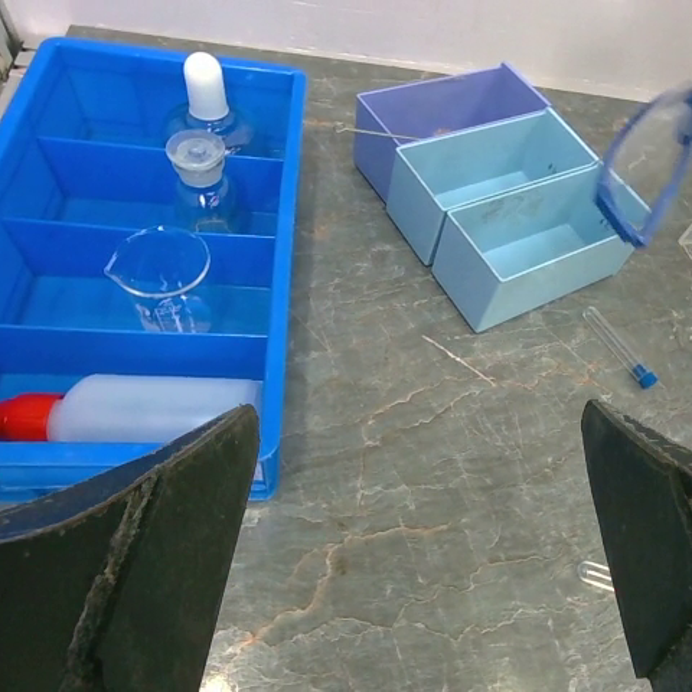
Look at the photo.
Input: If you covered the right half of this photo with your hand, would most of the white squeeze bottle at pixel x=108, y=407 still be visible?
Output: yes
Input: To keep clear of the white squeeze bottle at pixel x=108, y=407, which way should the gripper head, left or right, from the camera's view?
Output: right
